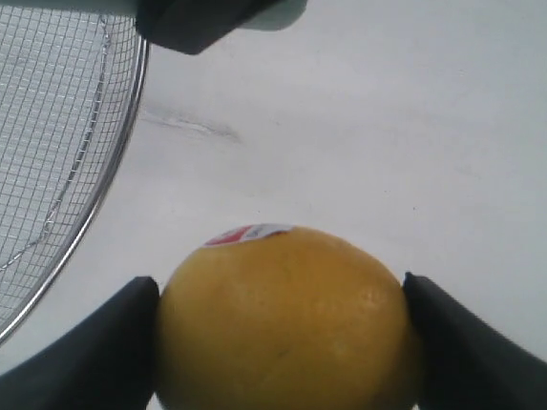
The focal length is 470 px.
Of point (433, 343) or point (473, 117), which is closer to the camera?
point (433, 343)

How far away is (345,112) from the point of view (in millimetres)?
298

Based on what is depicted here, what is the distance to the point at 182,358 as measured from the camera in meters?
0.093

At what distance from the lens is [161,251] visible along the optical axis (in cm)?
28.6

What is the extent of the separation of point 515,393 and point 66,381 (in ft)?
0.223

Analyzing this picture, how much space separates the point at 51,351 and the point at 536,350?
0.271m

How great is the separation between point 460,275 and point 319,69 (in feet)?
0.507

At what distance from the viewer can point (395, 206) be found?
28.8 cm

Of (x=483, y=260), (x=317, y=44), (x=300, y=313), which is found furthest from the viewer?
(x=317, y=44)

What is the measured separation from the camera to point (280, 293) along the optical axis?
0.295ft

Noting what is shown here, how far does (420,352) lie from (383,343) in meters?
0.016

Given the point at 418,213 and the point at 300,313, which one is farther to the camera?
the point at 418,213

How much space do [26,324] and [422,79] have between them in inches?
11.22

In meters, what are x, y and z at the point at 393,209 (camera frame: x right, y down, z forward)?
(0.073, 0.003, 0.287)

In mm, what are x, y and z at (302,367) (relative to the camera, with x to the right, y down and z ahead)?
(5, 28, 81)

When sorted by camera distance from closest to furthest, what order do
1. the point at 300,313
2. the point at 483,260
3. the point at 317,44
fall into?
the point at 300,313, the point at 483,260, the point at 317,44

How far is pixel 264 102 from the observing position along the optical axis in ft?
0.985

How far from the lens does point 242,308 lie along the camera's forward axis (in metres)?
0.089

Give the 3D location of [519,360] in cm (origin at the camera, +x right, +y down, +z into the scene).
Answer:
(4.1, 2.6, 8.1)

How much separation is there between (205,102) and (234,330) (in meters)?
0.234

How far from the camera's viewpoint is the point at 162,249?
0.286m

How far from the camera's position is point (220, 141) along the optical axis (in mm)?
296
